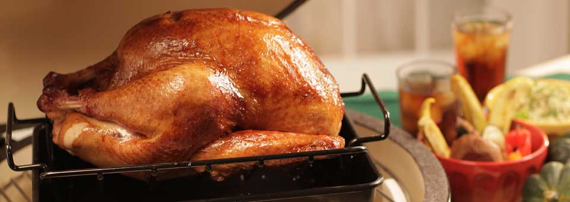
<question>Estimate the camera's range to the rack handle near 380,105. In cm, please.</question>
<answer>105.8 centimeters</answer>
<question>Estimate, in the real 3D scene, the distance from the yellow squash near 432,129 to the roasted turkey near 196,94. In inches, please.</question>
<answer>18.7 inches</answer>
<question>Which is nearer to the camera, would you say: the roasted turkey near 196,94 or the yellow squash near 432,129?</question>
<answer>the roasted turkey</answer>
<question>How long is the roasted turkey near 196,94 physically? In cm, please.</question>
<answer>32.9 centimeters</answer>
